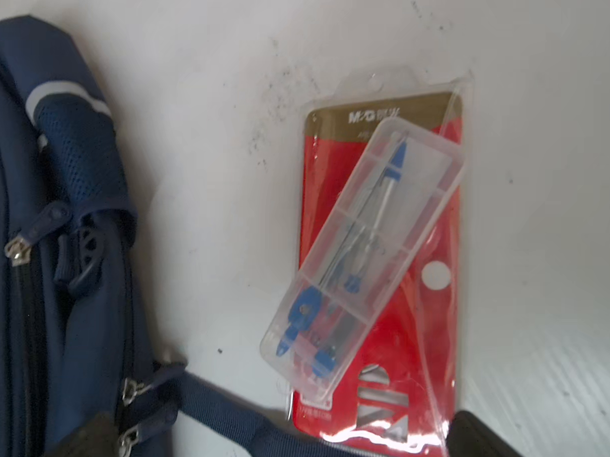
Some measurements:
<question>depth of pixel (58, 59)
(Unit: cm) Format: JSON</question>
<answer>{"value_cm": 21.6}</answer>
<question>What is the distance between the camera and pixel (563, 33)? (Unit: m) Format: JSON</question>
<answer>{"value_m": 0.160}</answer>
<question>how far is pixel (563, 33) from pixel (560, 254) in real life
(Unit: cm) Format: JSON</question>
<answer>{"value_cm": 9.1}</answer>
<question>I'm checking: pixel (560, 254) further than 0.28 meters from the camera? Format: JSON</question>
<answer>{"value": false}</answer>
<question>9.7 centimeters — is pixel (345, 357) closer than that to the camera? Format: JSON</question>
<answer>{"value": false}</answer>
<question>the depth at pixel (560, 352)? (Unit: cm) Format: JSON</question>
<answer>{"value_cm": 15.1}</answer>
